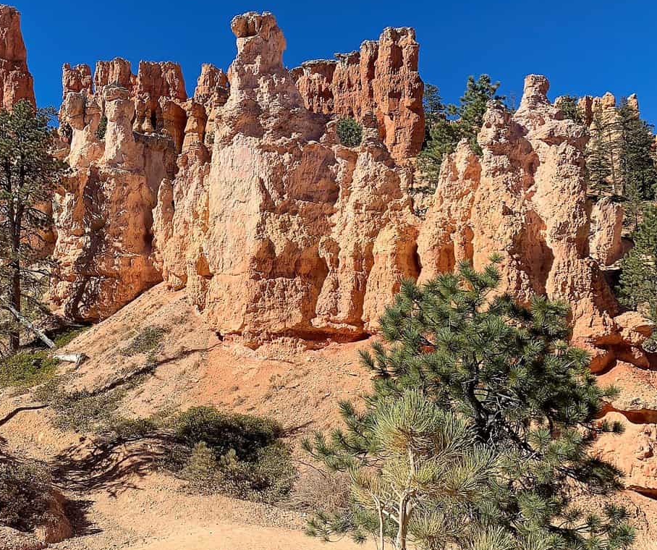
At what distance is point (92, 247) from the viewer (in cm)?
2651

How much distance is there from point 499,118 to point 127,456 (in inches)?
558

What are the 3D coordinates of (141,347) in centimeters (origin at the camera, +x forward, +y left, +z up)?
(2174, 729, -283)

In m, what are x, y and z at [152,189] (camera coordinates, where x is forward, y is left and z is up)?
(28.32, 8.80, 4.23)

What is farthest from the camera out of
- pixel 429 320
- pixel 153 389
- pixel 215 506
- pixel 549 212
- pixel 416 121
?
pixel 416 121

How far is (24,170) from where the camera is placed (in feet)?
87.5

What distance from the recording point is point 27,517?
11.0 metres

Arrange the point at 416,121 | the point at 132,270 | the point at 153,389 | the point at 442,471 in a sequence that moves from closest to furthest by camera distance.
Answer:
the point at 442,471, the point at 153,389, the point at 132,270, the point at 416,121

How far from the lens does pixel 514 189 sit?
1633cm

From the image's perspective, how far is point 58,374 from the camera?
2193 cm

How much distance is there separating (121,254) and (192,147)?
6.00m

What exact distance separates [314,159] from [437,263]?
6.01 meters

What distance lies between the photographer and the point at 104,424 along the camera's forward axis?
17358 mm

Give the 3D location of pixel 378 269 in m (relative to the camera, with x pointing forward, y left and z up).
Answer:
(18.10, -1.55, 0.16)

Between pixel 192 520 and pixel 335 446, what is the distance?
621 cm

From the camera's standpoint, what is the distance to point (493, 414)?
809 cm

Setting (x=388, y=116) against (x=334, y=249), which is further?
(x=388, y=116)

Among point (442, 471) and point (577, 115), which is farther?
point (577, 115)

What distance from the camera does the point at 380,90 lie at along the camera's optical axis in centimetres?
4739

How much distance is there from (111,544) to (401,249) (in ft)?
37.5

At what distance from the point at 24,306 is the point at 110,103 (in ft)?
34.8

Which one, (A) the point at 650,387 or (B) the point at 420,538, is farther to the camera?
(A) the point at 650,387

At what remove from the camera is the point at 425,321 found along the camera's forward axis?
28.6ft
